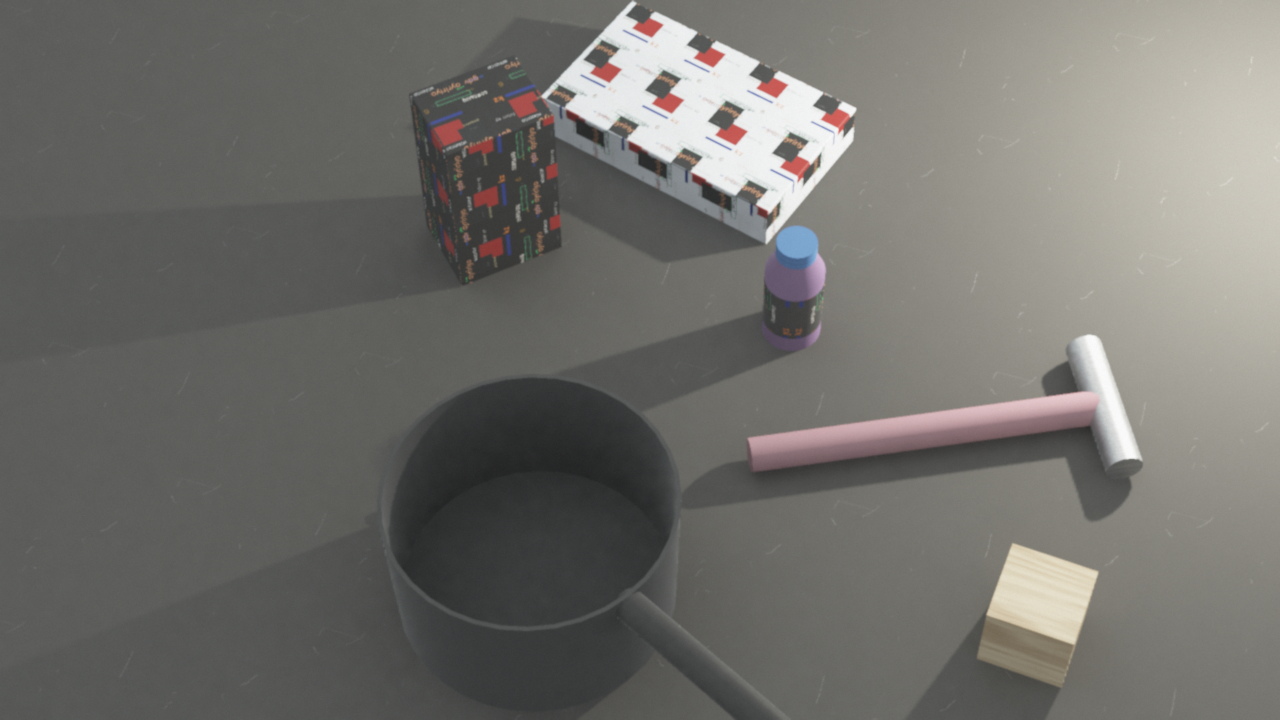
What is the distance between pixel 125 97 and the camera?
184.9cm

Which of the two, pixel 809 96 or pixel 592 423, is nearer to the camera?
pixel 592 423

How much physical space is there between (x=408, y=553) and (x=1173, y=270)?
0.626 metres

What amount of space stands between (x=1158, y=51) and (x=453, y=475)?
2.335ft

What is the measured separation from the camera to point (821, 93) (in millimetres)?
1789

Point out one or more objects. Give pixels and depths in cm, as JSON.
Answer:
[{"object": "bottle", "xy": [793, 290], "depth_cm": 163.1}, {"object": "hammer", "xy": [975, 424], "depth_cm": 161.9}]

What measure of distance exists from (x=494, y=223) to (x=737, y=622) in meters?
0.361

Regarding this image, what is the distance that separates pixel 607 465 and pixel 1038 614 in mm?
319

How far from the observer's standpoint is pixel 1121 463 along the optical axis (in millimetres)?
1601

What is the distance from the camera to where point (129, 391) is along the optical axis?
5.488 feet

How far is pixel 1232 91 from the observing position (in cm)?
184.0

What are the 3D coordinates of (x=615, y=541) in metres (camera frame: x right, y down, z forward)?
(-0.017, 0.128, 1.586)

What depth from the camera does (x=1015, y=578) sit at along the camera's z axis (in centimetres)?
150.1

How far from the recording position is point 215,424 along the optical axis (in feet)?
5.427

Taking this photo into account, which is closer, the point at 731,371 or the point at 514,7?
the point at 731,371

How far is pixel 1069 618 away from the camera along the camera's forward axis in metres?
1.483

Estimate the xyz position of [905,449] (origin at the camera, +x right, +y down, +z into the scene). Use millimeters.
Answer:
(191, 64, 1622)

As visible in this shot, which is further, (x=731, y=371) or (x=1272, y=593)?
(x=731, y=371)
